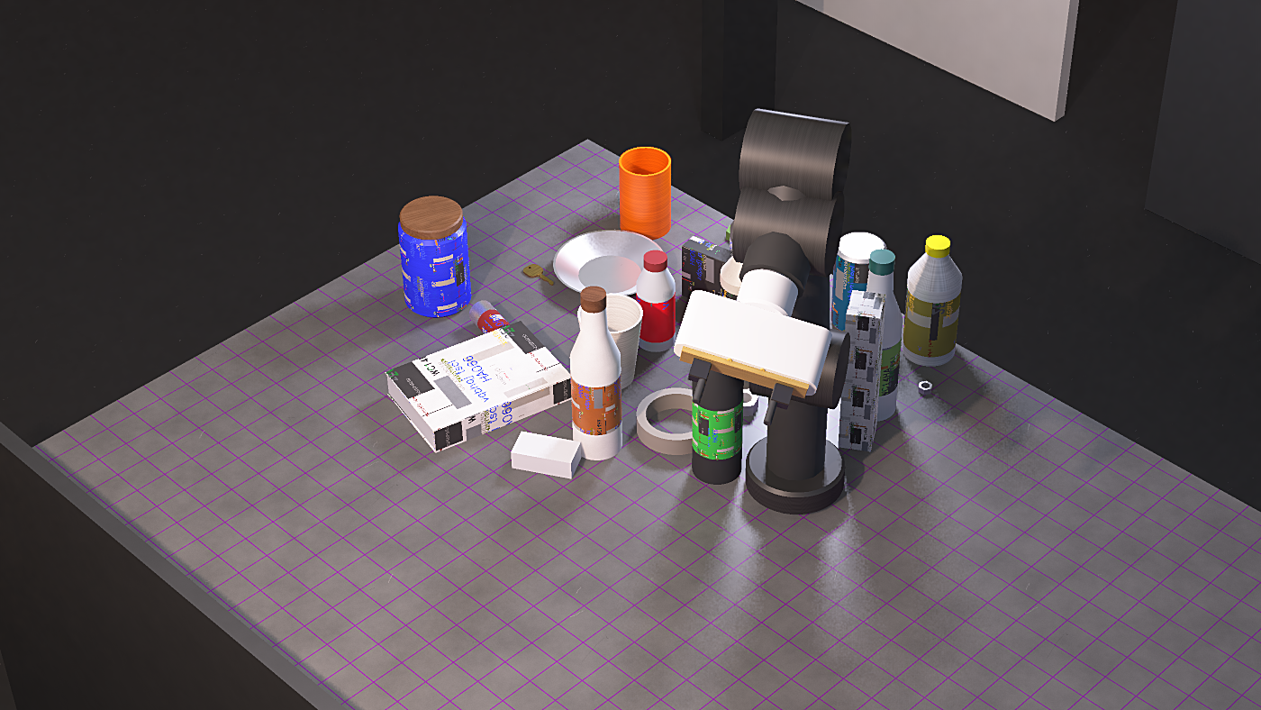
Point (1030, 708) sits 2.39 meters from the camera.
In camera coordinates, the bottle @ (718, 430) has a depth of 2.61 meters.
Comparing the book @ (478, 386) with point (706, 192), the nearer to the camera is the book @ (478, 386).
The straight-line distance between the bottle @ (718, 430) and the book @ (478, 386) is 0.33 meters.
Seen from the camera, point (206, 79) lies at a depth of 4.64 meters.
